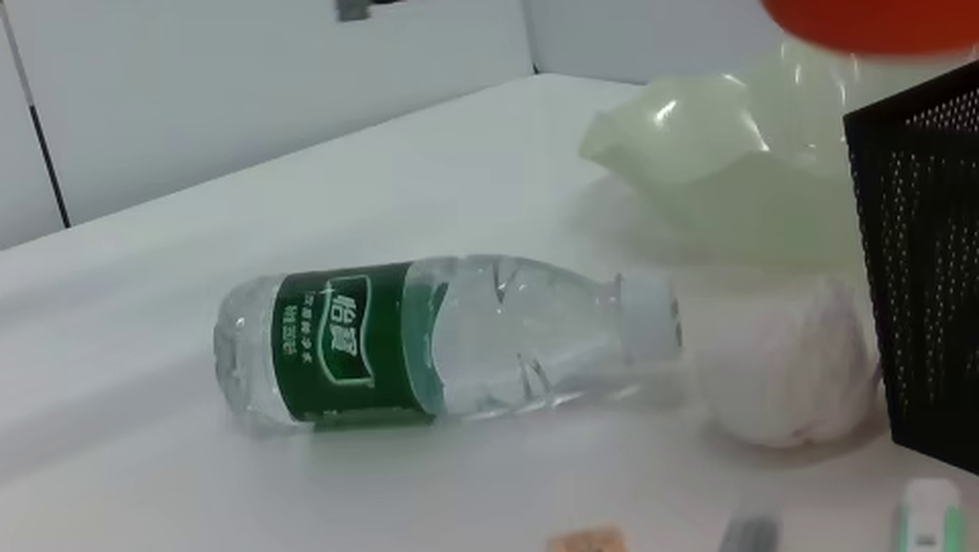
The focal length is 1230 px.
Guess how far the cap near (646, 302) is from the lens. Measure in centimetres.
approx. 44.1 cm
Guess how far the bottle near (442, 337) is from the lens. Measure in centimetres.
approx. 45.0 cm
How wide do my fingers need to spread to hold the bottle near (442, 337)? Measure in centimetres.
approx. 5.9 cm
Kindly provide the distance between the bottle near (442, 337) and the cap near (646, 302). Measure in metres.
approx. 0.074 m
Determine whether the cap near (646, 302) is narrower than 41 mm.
yep
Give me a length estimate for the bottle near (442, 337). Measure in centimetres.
approx. 17.6 cm
